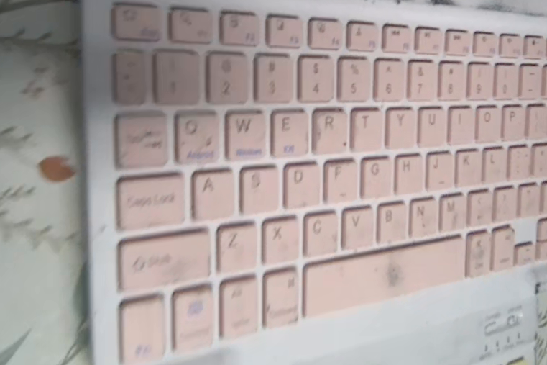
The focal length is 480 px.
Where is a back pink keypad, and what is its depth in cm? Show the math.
Location: (342, 158)
Endpoints: (340, 15), (361, 305)
Size in the image = √((361 - 340)² + (305 - 15)²) = 291 px
Actual size ≈ 10.2 cm
Distance = focal length × actual size / size in the image = 480 × 10.2 / 291 = 16.8 cm
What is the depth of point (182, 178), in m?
0.15
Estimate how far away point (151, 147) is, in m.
0.14
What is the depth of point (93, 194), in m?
0.14
